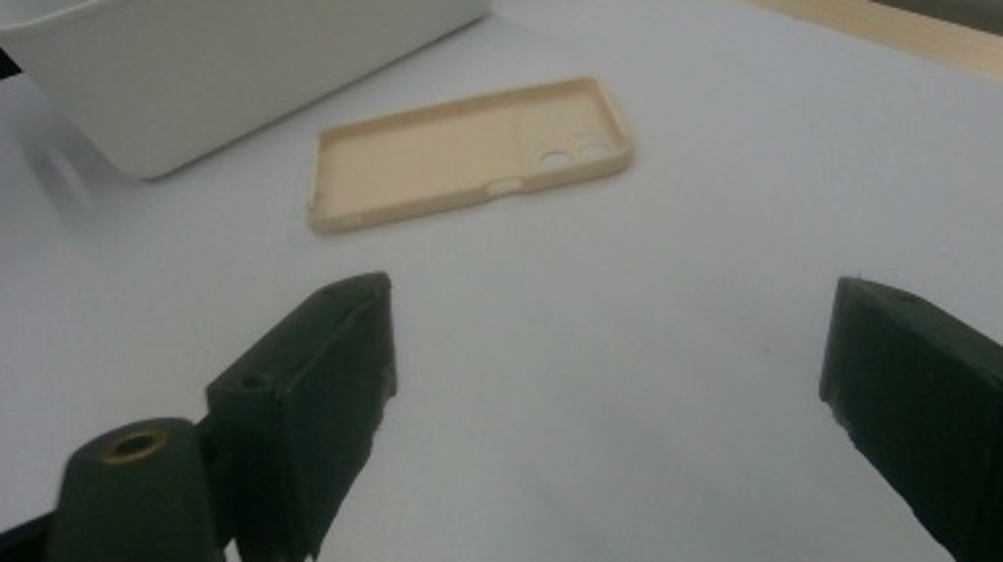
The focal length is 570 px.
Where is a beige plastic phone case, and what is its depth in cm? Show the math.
Location: (424, 161)
Edges: (313, 185), (622, 118)
Apparent size = sqrt((622 - 313)**2 + (185 - 118)**2) = 316 px
Actual size ~ 16.9 cm
Distance from the camera = focal length * actual size / apparent size = 570 * 16.9 / 316 = 30.5 cm
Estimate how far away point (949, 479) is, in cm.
7.2
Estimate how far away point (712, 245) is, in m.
0.257
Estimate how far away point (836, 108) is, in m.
0.315
